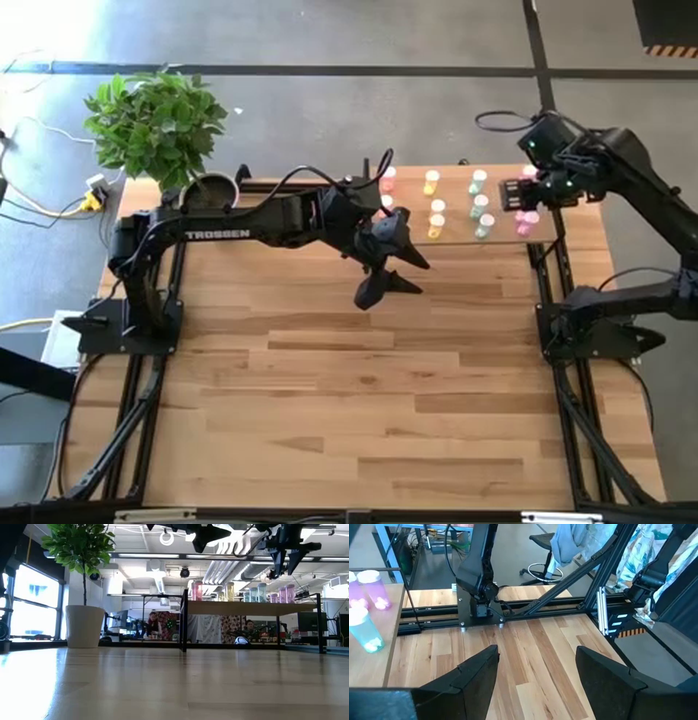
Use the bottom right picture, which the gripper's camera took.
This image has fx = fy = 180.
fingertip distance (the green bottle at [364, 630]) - 9.3 inches
